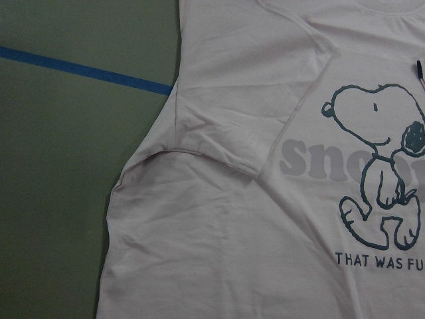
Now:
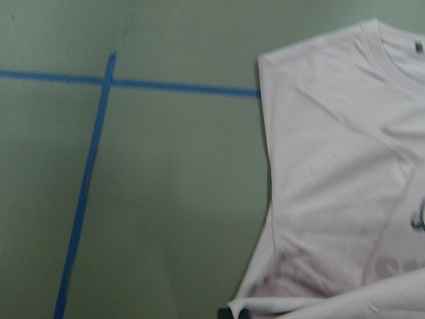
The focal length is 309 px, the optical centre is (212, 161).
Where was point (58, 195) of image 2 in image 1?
out of view
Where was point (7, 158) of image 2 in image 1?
out of view
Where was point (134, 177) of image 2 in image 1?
out of view
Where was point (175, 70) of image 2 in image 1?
[67, 40]
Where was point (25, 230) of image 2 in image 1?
out of view
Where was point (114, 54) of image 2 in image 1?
out of view
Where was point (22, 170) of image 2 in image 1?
out of view
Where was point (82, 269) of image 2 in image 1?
out of view
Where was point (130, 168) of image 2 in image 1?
out of view
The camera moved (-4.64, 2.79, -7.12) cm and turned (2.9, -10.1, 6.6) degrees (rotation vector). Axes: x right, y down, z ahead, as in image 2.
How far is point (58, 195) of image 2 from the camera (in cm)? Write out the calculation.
In image 1: out of view, so can't triangulate
Estimated depth ≈ 34.0 cm
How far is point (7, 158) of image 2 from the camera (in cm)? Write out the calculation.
In image 1: out of view, so can't triangulate
Estimated depth ≈ 35.3 cm
